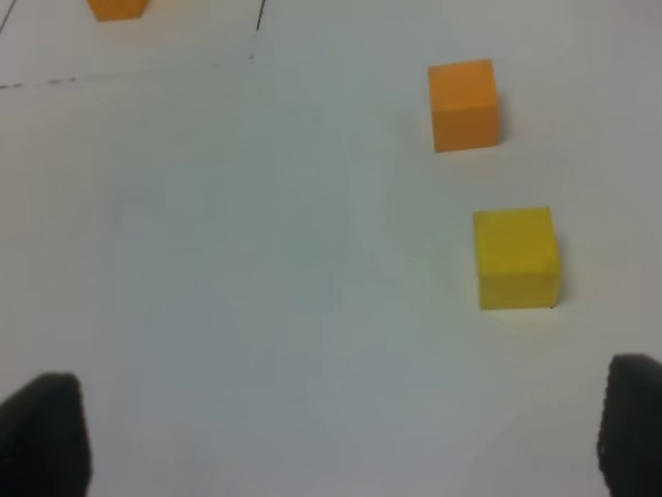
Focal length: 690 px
- breadth of the orange block at x=464, y=94: 4 centimeters.
- distance the orange block at x=464, y=94 to the yellow cube at x=516, y=253: 12 centimeters.
- the yellow cube at x=516, y=253 width, estimated: 4 centimeters.
- the orange block at x=464, y=94 depth estimate: 43 centimeters.
